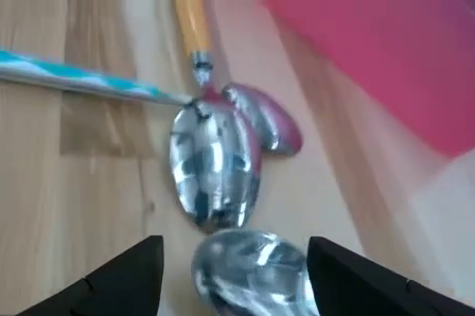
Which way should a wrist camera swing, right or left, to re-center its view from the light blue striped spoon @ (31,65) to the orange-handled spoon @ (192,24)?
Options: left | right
right

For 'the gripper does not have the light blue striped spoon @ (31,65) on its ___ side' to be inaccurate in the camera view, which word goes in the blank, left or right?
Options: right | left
left

